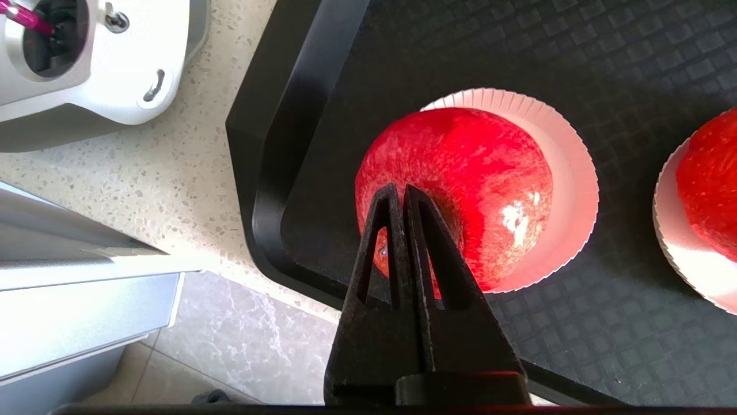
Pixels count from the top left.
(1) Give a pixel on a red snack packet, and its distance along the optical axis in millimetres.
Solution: I'd need a view that shows the red snack packet, and this one doesn't.
(2) Pick the farther one: the white paper plate at <569, 191> or pixel <45, 279>. Use a full sentence.
Solution: When the white paper plate at <569, 191> and pixel <45, 279> are compared by camera distance, the farther is the white paper plate at <569, 191>.
(3) At which pixel can you see a glossy red apple, and how far away, in millimetres?
Solution: <478, 184>, 134mm
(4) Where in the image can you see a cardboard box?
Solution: I don't see the cardboard box anywhere in the frame.
(5) Distance, pixel <117, 384> to the speckled counter at <190, 191>? Use a full sentence.
Solution: Measured point to point, pixel <117, 384> and the speckled counter at <190, 191> are 1263mm apart.
(6) what is distance between pixel <591, 378> and the black tray at <277, 173>
Use a full sentence.
Solution: The 3D distance between pixel <591, 378> and the black tray at <277, 173> comes to 211mm.
